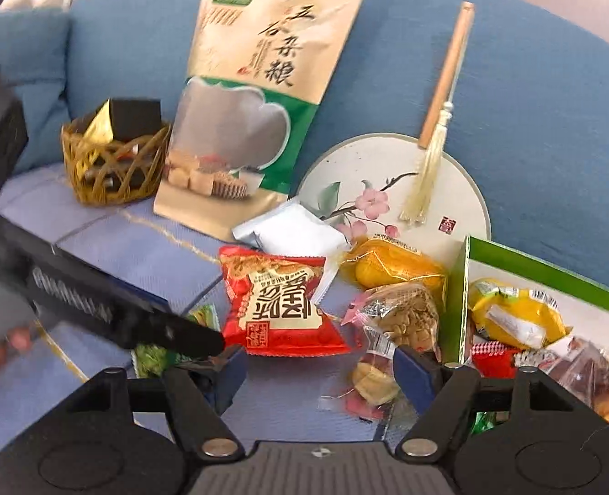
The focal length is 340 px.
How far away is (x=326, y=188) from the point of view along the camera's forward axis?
0.342 m

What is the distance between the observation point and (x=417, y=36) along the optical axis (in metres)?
0.282

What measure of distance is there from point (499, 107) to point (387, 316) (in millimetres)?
227

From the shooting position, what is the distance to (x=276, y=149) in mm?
311

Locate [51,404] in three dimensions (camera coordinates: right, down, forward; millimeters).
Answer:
(-166, 96, 156)

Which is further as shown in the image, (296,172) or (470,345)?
(296,172)

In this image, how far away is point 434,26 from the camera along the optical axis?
27.4cm

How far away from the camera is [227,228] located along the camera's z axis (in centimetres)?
32.4

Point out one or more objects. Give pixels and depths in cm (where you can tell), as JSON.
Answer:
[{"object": "gold wire basket", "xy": [113, 166]}, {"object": "red packet", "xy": [283, 310], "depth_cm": 22.1}, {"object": "round painted fan", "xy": [394, 188], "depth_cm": 31.3}, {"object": "yellow packet", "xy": [390, 264], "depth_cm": 28.5}, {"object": "tall grain bag", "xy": [253, 120], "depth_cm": 29.9}, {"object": "white pouch", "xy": [292, 230], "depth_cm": 29.8}]

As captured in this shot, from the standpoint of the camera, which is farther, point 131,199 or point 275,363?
point 131,199

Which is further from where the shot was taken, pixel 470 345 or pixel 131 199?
pixel 131 199

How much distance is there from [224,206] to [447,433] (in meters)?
0.293

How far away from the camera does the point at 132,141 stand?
1.052 ft

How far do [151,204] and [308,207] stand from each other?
0.186m

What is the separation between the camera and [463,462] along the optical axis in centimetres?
4.6

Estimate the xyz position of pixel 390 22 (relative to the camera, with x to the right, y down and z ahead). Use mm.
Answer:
(84, -235, 288)

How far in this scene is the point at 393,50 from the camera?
11.51 inches

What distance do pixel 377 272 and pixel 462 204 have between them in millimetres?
105
